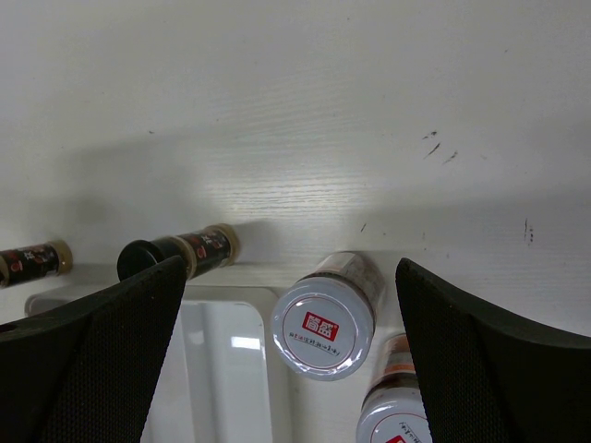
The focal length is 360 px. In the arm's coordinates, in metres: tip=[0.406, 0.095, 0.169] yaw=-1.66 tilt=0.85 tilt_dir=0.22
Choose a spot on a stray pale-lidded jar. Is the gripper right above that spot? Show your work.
Stray pale-lidded jar: pixel (323, 322)
Spot straight below the gripper: (360, 229)
Offset right in the image ≈ -0.003 m
Offset up in the image ≈ -0.044 m
Image right, in the arm's axes = (cos(yaw), sin(yaw)) = (cos(-1.66), sin(-1.66)) = (-0.089, -0.996)
Image up, in the arm's axes = (-sin(yaw), cos(yaw)) = (0.996, -0.089)
Move = offset right · image right + offset up · image up = -0.003 · (-0.089, -0.996) + (-0.044) · (0.996, -0.089) = (-0.044, 0.007) m
Target = tip + move = (0.406, 0.095) + (-0.044, 0.007) = (0.362, 0.102) m
Distance to move = √((-0.044)² + 0.007²) = 0.045 m
Lined up (within 0.02 m)? 0.045 ≥ 0.02, so no
